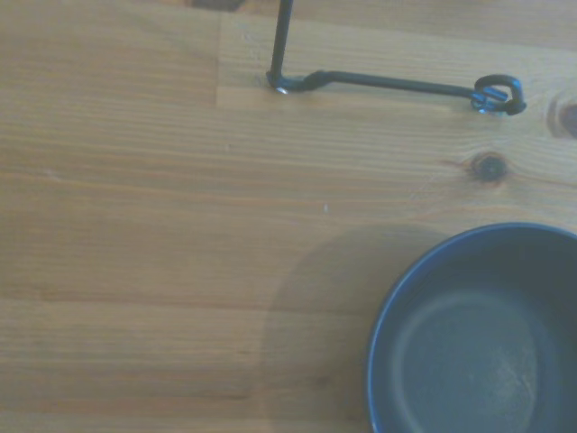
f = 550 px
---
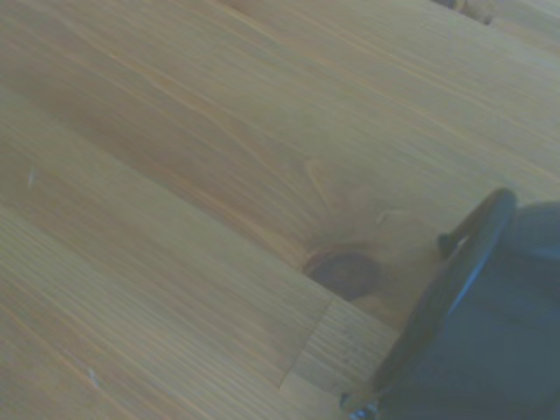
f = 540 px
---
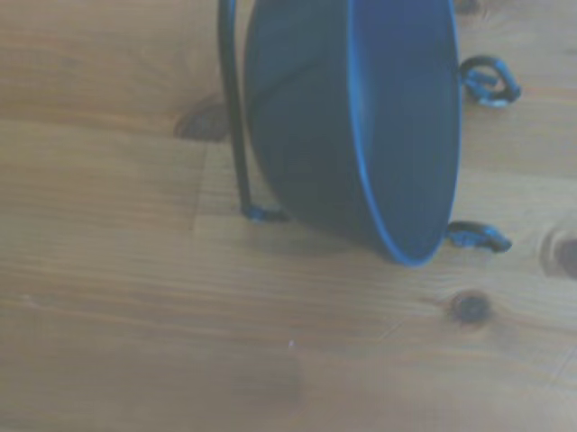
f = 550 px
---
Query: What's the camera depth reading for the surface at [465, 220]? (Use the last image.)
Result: 0.264 meters
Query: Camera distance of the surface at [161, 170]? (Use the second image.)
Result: 0.252 meters
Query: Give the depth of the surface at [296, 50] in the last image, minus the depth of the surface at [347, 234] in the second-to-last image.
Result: -0.069 meters
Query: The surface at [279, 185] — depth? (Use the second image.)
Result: 0.242 meters
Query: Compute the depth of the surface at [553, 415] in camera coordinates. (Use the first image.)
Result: 0.243 meters
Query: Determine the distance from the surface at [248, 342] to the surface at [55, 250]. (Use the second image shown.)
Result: 0.100 meters
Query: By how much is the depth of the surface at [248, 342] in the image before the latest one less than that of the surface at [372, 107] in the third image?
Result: 0.049 meters
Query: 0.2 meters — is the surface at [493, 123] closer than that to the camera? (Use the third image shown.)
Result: no
